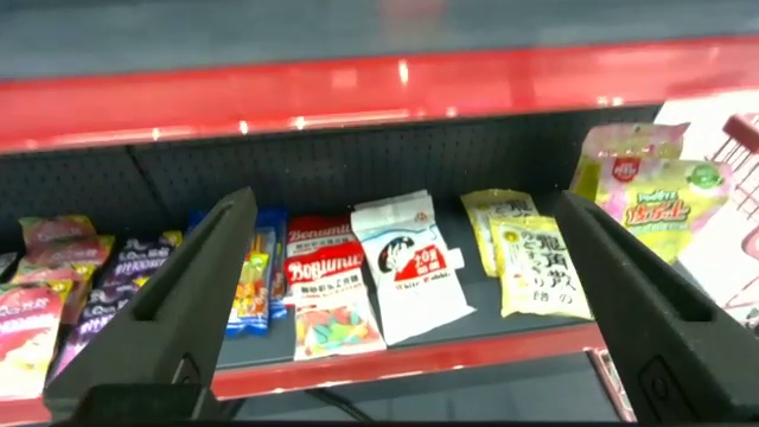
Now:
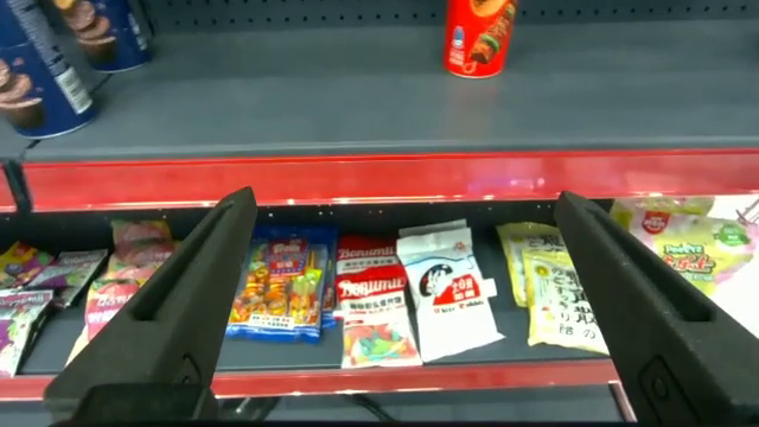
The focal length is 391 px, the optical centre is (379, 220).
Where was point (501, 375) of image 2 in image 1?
[474, 352]
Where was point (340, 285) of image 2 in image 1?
[290, 268]
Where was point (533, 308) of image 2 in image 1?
[504, 277]
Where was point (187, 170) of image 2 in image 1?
[28, 95]
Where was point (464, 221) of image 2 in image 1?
[424, 191]
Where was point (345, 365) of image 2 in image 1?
[299, 357]
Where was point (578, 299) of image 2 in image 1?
[551, 263]
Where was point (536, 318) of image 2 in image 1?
[508, 287]
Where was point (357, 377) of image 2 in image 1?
[314, 369]
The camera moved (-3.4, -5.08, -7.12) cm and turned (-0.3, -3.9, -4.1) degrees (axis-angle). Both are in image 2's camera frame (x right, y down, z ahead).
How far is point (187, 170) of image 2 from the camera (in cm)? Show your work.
In image 1: (28, 95)
Lens distortion: small
With the camera's turn undone = (28, 95) rotated by (0.3, 3.9, 4.1) degrees = (82, 77)
Parallax in x = 82 - 187 = -105 px
Pixels from centre = 82 - 379 = -297 px
Depth = (focal length × move right - pixels from centre × move ahead) / parallax = (391 × (-3.4) - (-297) × (-7.12)) / (-105) = (-1329.4 - 2114.64) / (-105) = -3444.04 / (-105) = 32.8 cm
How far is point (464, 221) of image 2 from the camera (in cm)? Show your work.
In image 1: (424, 191)
Lens distortion: small
With the camera's turn undone = (424, 191) rotated by (0.3, 3.9, 4.1) degrees = (453, 193)
Parallax in y = 193 - 221 = -28 px
Pixels from centre = 193 - 220 = -27 px
Depth = (focal length × move down - pixels from centre × move ahead) / parallax = (391 × (-5.08) - (-27) × (-7.12)) / (-28) = (-1986.28 - 192.24) / (-28) = -2178.52 / (-28) = 77.8 cm
